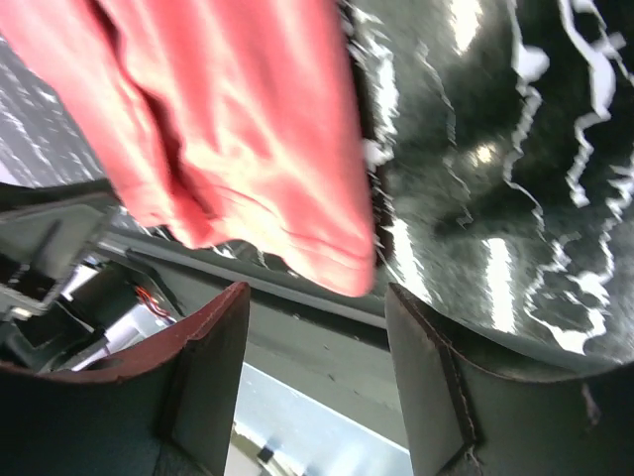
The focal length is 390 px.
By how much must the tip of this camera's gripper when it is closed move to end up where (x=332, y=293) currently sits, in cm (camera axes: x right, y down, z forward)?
(0.8, 1.0, 7.5)

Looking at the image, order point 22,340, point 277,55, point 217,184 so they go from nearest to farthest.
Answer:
1. point 277,55
2. point 217,184
3. point 22,340

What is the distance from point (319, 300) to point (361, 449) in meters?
0.211

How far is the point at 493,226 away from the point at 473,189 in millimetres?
15

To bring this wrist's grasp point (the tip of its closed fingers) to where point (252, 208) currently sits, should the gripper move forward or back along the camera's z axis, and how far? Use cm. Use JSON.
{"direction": "forward", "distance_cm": 4.5}

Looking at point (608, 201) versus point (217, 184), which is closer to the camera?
point (608, 201)

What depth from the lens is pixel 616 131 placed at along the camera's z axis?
8.8 centimetres

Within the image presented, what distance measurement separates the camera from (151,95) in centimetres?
17.4

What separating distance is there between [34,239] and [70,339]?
0.213 m

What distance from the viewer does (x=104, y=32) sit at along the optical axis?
6.44 inches

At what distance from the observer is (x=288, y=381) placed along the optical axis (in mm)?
366

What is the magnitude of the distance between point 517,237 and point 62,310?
458mm

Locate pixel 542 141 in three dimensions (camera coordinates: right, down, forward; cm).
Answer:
(5.7, -2.6, 10.0)

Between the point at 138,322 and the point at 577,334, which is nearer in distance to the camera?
the point at 577,334

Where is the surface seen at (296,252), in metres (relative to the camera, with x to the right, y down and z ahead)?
(-0.011, 0.005, 0.176)

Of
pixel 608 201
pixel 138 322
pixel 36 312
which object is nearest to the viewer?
pixel 608 201

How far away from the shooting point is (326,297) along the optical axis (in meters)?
0.234

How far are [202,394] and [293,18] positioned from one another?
0.344ft

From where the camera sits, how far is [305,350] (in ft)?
0.956

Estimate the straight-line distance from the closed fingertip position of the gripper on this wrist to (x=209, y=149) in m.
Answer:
0.075

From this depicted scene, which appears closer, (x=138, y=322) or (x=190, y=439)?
(x=190, y=439)

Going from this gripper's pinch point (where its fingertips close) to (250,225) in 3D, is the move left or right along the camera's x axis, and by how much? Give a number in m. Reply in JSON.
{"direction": "left", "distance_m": 0.036}

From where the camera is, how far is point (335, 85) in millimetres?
119

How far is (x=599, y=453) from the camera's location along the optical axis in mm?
41

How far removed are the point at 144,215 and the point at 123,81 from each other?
0.412ft

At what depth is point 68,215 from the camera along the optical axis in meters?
0.244

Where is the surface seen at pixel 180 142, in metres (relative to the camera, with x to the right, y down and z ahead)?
(-0.067, -0.048, 0.185)
